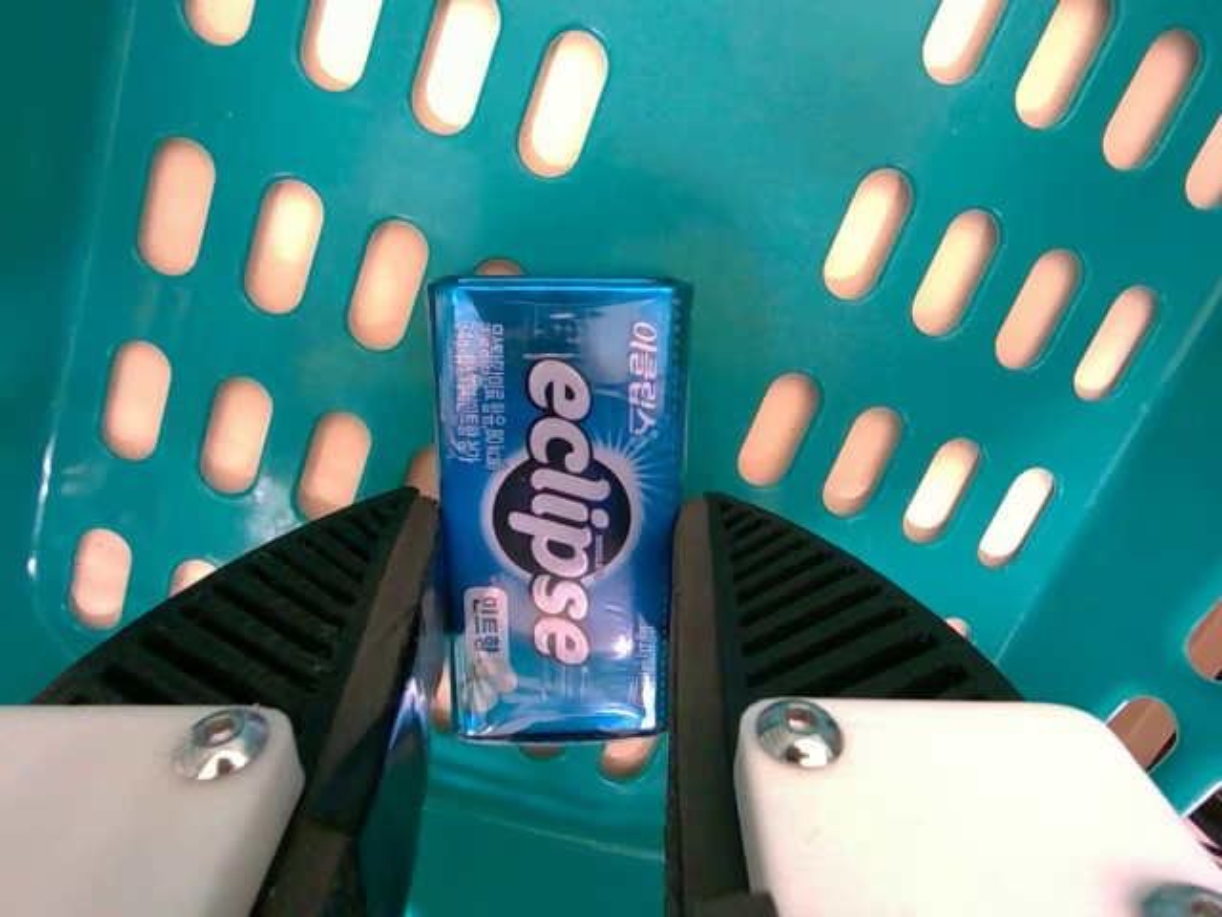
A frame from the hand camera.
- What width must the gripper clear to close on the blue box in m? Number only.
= 0.036
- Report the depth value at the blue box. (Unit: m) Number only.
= 0.112
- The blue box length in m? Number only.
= 0.075
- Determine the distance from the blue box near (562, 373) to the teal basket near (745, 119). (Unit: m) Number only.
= 0.054
